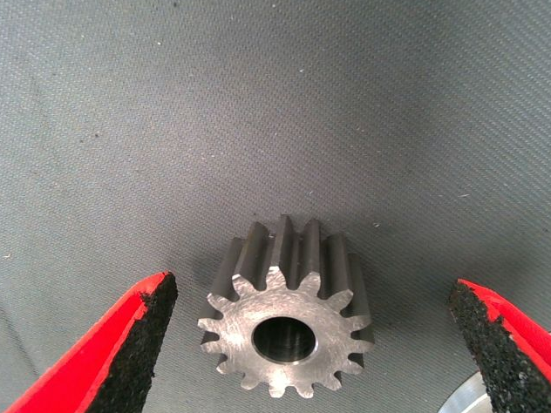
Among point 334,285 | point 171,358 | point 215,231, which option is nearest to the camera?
point 334,285

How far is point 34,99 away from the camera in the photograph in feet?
0.29

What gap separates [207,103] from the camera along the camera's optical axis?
8.3cm

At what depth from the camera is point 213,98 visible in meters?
0.08

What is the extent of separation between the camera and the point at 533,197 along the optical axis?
0.278 ft

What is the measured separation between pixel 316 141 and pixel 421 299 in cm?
5.9

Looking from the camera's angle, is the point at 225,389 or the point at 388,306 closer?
the point at 388,306

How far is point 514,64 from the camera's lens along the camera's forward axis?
7.3 cm

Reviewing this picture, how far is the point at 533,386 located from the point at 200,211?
8.5cm

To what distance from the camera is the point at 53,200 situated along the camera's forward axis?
3.93 inches

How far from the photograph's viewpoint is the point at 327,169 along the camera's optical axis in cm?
8.7

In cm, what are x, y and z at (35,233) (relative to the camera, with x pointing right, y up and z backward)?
(-7.5, -0.9, -10.6)

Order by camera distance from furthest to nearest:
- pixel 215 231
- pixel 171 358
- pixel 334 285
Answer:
pixel 171 358
pixel 215 231
pixel 334 285

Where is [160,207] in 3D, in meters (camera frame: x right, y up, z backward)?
(-0.033, 0.000, -0.097)

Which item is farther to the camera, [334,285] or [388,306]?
[388,306]

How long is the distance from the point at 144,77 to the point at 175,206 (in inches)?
1.35

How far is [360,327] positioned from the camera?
0.08 metres

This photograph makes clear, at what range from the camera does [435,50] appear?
0.240 feet

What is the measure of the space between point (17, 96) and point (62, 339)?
88 mm

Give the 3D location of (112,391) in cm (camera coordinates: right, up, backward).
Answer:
(-3.1, -3.5, -6.3)

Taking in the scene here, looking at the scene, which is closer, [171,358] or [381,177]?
[381,177]

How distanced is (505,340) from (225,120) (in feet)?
0.27

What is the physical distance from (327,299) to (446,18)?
0.214 ft
